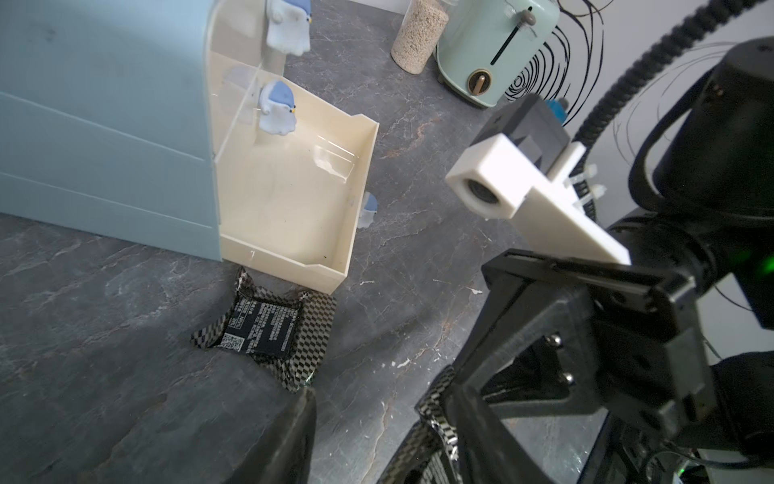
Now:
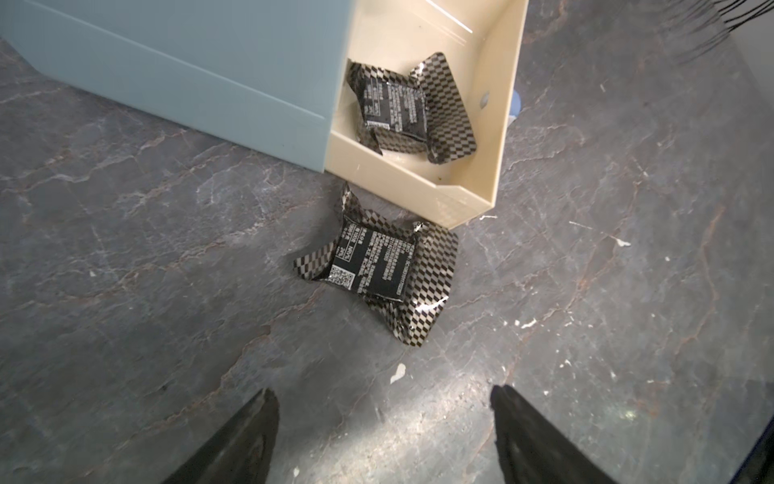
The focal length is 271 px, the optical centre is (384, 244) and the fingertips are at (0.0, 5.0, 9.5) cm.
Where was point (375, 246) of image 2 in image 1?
[263, 314]
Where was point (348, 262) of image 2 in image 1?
[238, 330]
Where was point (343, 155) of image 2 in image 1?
[235, 248]
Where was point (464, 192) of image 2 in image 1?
[324, 268]
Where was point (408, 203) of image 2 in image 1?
[294, 279]
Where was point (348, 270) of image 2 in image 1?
[238, 335]
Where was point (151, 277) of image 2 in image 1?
[50, 364]
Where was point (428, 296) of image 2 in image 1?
[310, 349]
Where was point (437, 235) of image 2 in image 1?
[319, 300]
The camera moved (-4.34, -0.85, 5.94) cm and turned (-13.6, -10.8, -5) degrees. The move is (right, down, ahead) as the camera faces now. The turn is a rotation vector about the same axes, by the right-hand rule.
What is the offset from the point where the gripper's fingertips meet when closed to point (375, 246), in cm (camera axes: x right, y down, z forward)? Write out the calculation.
Match in image 1: (263, 314)
Lens distortion: small
With the camera's turn undone = (263, 314) rotated by (13.6, 10.8, 5) degrees = (320, 238)
Disparity in x = 320 - 375 = -55 px
Pixels from centre = 320 - 384 = -64 px
Depth = (focal length * move right - pixels from centre * move ahead) / disparity = (271 * (-4.34) - (-64) * 5.94) / (-55) = (-1176.14 - (-380.16)) / (-55) = -795.98 / (-55) = 14.5 cm
Right of the camera = (x - centre x) * depth / focal length = (375 - 384) * 14.5 / 271 = -0.5 cm
Down from the camera = (y - centre y) * depth / focal length = (246 - 244) * 14.5 / 271 = 0.1 cm
Offset = (right, down, depth) - fingertips = (-0.5, 0.1, 14.5) - (0.0, 5.0, 9.5) = (-0.5, -4.9, 5.0) cm
Between the fingers? no
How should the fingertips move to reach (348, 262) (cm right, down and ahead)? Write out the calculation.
Match in image 1: (238, 330)
Lens distortion: small
With the camera's turn undone = (238, 330) rotated by (13.6, 10.8, 5) degrees = (299, 250)
Disparity in x = 299 - 348 = -49 px
Pixels from centre = 299 - 384 = -85 px
Depth = (focal length * move right - pixels from centre * move ahead) / disparity = (271 * (-4.34) - (-85) * 5.94) / (-49) = (-1176.14 - (-504.9)) / (-49) = -671.24 / (-49) = 13.7 cm
Right of the camera = (x - centre x) * depth / focal length = (348 - 384) * 13.7 / 271 = -1.8 cm
Down from the camera = (y - centre y) * depth / focal length = (262 - 244) * 13.7 / 271 = 0.9 cm
Offset = (right, down, depth) - fingertips = (-1.8, 0.9, 13.7) - (0.0, 5.0, 9.5) = (-1.8, -4.1, 4.2) cm
Between the fingers? no
